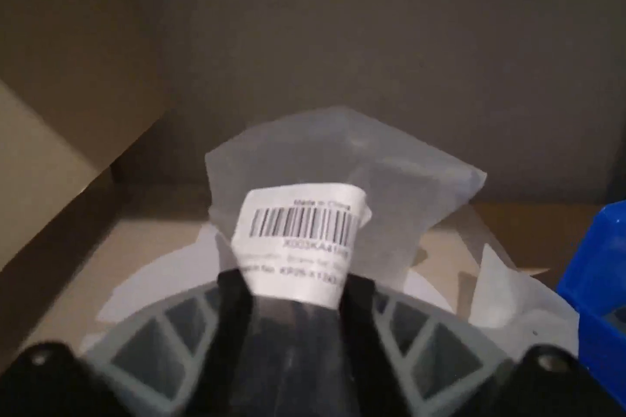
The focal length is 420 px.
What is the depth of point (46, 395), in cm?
6.4
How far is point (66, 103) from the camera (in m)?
0.17
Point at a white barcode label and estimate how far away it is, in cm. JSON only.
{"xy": [296, 231], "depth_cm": 11.5}
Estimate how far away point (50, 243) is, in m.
0.19
